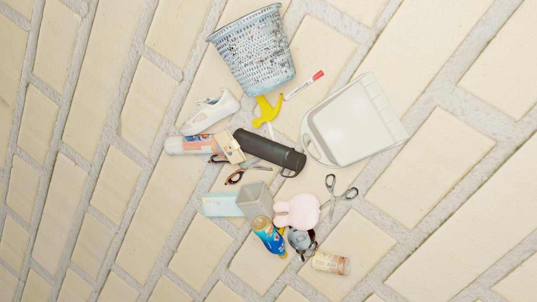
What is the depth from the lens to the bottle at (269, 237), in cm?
127.1
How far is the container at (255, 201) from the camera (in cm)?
126.5
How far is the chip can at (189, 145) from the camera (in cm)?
131.6
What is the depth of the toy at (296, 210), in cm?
123.3
